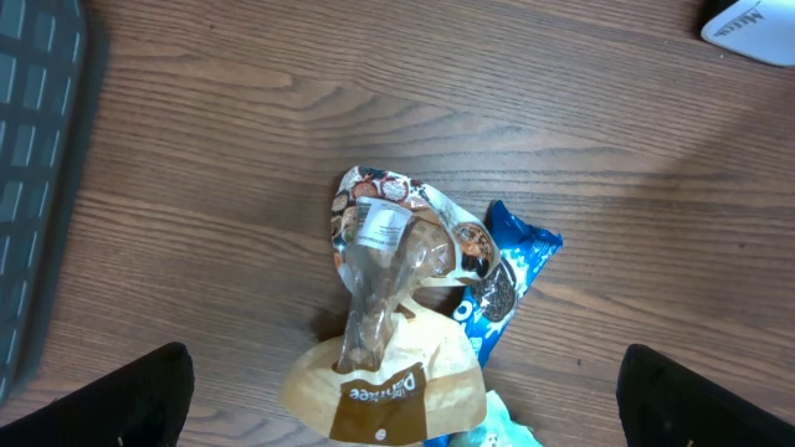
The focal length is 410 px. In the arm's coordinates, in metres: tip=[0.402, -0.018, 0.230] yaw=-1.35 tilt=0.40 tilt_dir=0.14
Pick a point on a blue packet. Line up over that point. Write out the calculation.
Blue packet: at (528, 243)
Going straight down, the gripper lands at: (388, 257)
Error right in the image ≈ 0.104 m
Error up in the image ≈ 0.010 m
Image right, in the arm's axes = (cos(yaw), sin(yaw)) = (cos(-1.35), sin(-1.35)) = (0.219, -0.976)
Image up, in the arm's axes = (-sin(yaw), cos(yaw)) = (0.976, 0.219)
Move = error right * image right + error up * image up = 0.104 * (0.219, -0.976) + 0.010 * (0.976, 0.219) = (0.033, -0.099) m
New position = tip + move = (0.402, -0.018) + (0.033, -0.099) = (0.435, -0.117) m
Length of the move = sqrt(0.033^2 + (-0.099)^2) = 0.104 m
Lined up already (within 0.02 m)? 0.104 >= 0.02, so no
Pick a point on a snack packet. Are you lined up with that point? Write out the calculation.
Snack packet: at (381, 389)
Going straight down, the gripper lands at: (388, 257)
Error right in the image ≈ -0.003 m
Error up in the image ≈ -0.097 m
Image right, in the arm's axes = (cos(yaw), sin(yaw)) = (cos(-1.35), sin(-1.35)) = (0.219, -0.976)
Image up, in the arm's axes = (-sin(yaw), cos(yaw)) = (0.976, 0.219)
Move = error right * image right + error up * image up = -0.003 * (0.219, -0.976) + (-0.097) * (0.976, 0.219) = (-0.095, -0.018) m
New position = tip + move = (0.402, -0.018) + (-0.095, -0.018) = (0.307, -0.036) m
Length of the move = sqrt((-0.095)^2 + (-0.018)^2) = 0.097 m
Lined up (within 0.02 m)? 0.097 >= 0.02, so no
